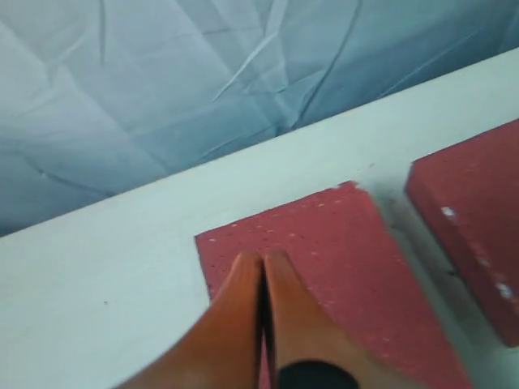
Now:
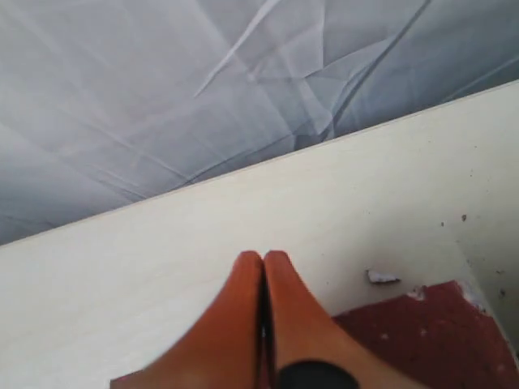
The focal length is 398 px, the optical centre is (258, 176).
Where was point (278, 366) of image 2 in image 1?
on the gripper
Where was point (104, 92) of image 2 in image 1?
[161, 101]
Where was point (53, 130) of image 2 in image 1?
[128, 123]
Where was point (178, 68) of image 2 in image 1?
[203, 87]
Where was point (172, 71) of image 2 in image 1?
[200, 89]
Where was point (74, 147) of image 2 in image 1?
[138, 135]
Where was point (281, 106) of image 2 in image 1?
[264, 110]
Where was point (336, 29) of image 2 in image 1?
[293, 64]
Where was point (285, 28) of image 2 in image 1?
[264, 64]
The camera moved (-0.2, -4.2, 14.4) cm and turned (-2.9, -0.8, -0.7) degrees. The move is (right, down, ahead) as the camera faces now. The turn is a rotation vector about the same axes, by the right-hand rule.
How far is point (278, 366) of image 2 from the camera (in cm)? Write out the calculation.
Match in image 1: it moves with the camera, so can't triangulate
Depth ≈ 6.3 cm
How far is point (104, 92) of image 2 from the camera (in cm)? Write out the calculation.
Match in image 1: (161, 101)
Lens distortion: small
Corrected for the turn = (161, 101) rotated by (2.9, 0.8, 0.7) degrees = (167, 79)
Parallax in x = 167 - 104 = 63 px
Pixels from centre = 167 - 258 = -91 px
Depth = (focal length * move right - pixels from centre * move ahead) / parallax = (398 * (-0.2) - (-91) * 14.4) / 63 = (-79.6 - (-1310.4)) / 63 = 1230.8 / 63 = 19.5 cm
